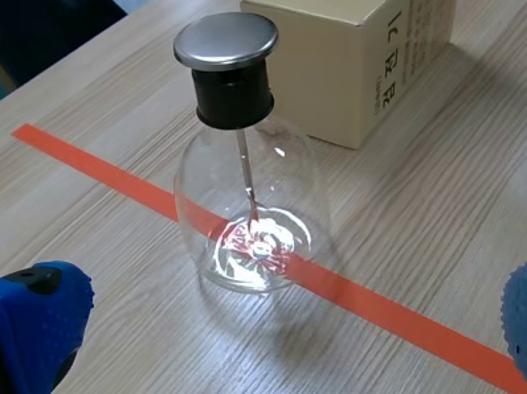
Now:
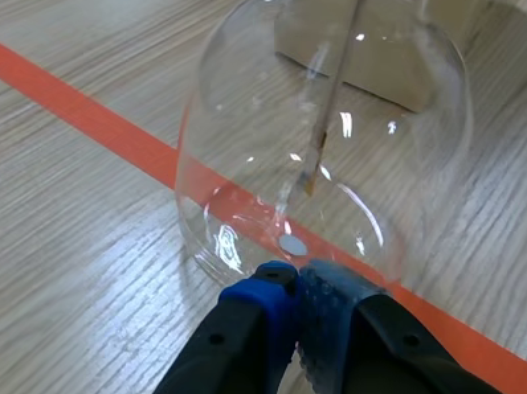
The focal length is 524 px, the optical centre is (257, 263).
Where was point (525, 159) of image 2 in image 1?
[427, 169]
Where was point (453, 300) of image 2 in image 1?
[357, 272]
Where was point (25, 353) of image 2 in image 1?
[118, 328]
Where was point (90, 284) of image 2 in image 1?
[149, 290]
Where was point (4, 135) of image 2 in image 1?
[98, 212]
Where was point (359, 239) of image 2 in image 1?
[298, 240]
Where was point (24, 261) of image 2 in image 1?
[114, 281]
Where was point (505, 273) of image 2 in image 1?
[395, 250]
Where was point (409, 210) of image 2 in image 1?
[337, 219]
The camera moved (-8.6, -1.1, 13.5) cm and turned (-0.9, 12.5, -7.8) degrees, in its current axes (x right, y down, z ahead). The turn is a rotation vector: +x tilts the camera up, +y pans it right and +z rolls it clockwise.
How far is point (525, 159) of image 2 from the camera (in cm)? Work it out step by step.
Match in image 1: (427, 169)
Lens distortion: small
Without the rotation = (427, 169) rotated by (0.9, -12.5, 7.8) degrees = (319, 180)
Shift in x = 319 - 525 = -206 px
Pixels from centre = 319 - 257 = 62 px
Depth = (focal length * move right - pixels from centre * move ahead) / shift = (524 * (-8.6) - 62 * 13.5) / (-206) = (-4506.4 - 837) / (-206) = -5343.4 / (-206) = 25.9 cm
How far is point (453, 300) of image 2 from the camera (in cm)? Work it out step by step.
Match in image 1: (357, 272)
Lens distortion: small
Without the rotation = (357, 272) rotated by (0.9, -12.5, 7.8) degrees = (240, 269)
Shift in x = 240 - 453 = -213 px
Pixels from centre = 240 - 257 = -17 px
Depth = (focal length * move right - pixels from centre * move ahead) / shift = (524 * (-8.6) - (-17) * 13.5) / (-213) = (-4506.4 - (-229.5)) / (-213) = -4276.9 / (-213) = 20.1 cm
